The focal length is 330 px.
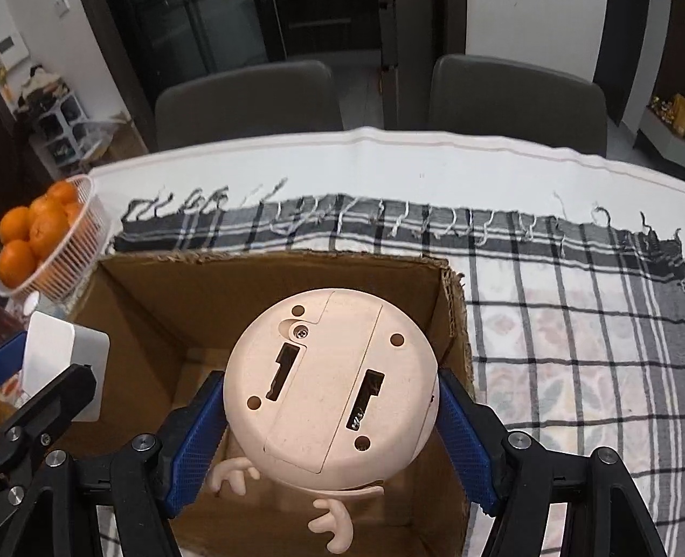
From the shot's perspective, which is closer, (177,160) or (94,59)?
(177,160)

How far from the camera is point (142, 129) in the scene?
54.19 inches

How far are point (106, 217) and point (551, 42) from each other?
58.86 inches

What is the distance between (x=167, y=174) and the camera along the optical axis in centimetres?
50.5

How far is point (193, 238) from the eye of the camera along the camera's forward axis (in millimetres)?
400

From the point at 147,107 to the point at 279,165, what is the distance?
144.9 cm

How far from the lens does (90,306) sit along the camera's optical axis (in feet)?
0.588

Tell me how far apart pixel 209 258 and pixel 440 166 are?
0.362 m

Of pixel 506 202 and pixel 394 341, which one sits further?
pixel 506 202

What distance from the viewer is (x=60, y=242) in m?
0.329

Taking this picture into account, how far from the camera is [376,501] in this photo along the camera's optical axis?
0.211 m

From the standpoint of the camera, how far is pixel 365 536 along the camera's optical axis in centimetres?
17.1

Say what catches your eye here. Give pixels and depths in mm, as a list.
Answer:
- open cardboard box (152, 304): 232 mm
- round beige toy (330, 380): 92 mm

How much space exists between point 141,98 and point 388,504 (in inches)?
73.12

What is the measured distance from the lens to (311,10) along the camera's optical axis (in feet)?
7.502

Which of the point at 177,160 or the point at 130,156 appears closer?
the point at 177,160

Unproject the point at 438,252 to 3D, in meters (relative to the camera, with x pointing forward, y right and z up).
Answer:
(0.348, 0.104, 0.029)

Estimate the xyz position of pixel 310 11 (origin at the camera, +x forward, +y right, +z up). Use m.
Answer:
(2.298, -0.263, 2.436)
